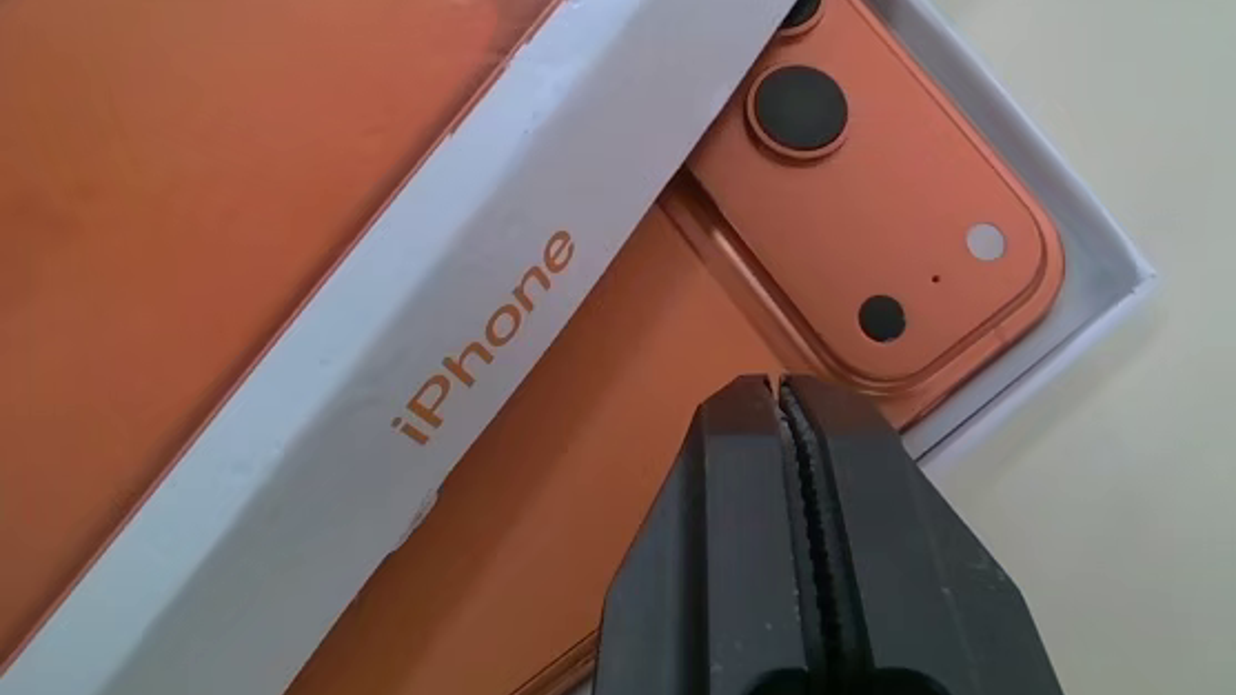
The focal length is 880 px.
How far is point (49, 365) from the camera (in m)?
0.089
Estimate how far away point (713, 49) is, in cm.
10.9
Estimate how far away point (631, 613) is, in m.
0.062
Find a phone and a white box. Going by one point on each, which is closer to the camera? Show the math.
Phone: at (815, 245), depth ≈ 12.1 cm
White box: at (145, 680), depth ≈ 7.7 cm
Depths: 7.7 < 12.1
Closer: white box
